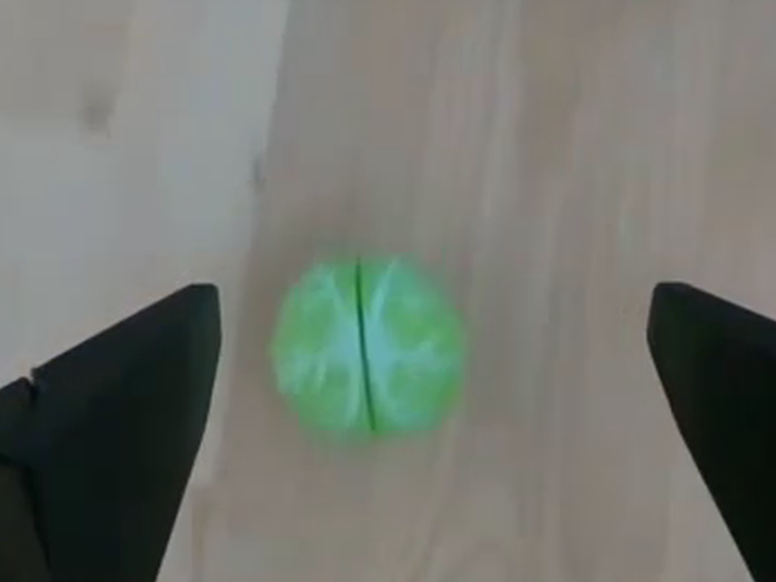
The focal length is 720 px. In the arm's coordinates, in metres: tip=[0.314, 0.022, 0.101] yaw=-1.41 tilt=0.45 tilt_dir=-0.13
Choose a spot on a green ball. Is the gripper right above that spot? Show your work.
Green ball: pixel (366, 344)
Going straight down, the gripper lands at: (373, 292)
Gap right in the picture ≈ -0.002 m
Gap up in the picture ≈ -0.013 m
Picture right, in the arm's axes = (cos(yaw), sin(yaw)) = (cos(-1.41), sin(-1.41)) = (0.160, -0.987)
Picture up, in the arm's axes = (-sin(yaw), cos(yaw)) = (0.987, 0.160)
Move = gap right × picture right + gap up × picture up = -0.002 × (0.160, -0.987) + (-0.013) × (0.987, 0.160) = (-0.013, 0.000) m
Goal = tip + move = (0.314, 0.022) + (-0.013, 0.000) = (0.301, 0.022) m
Distance to move = √((-0.013)² + 0.000²) = 0.013 m
Lined up (within 0.02 m)? 0.013 < 0.02, so yes
